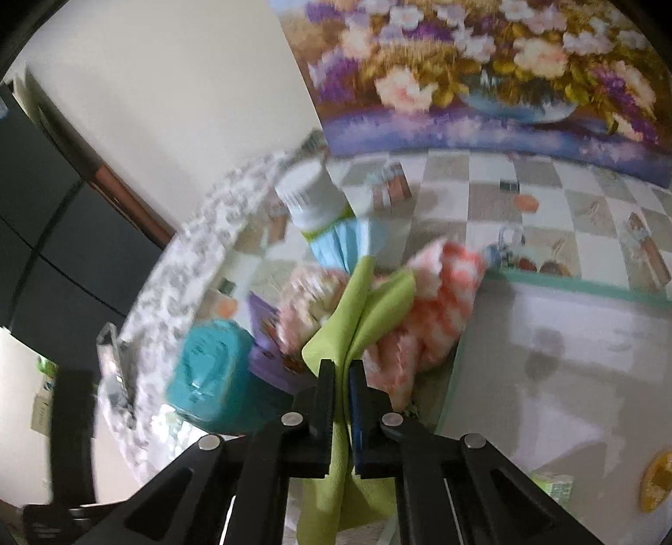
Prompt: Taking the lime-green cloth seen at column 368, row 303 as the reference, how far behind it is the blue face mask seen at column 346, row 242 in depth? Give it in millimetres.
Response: Approximately 79 millimetres.

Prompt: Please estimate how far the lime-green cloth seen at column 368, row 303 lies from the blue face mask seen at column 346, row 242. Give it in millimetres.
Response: Approximately 91 millimetres.

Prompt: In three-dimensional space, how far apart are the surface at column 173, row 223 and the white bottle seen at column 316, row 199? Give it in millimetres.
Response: Approximately 1296 millimetres.

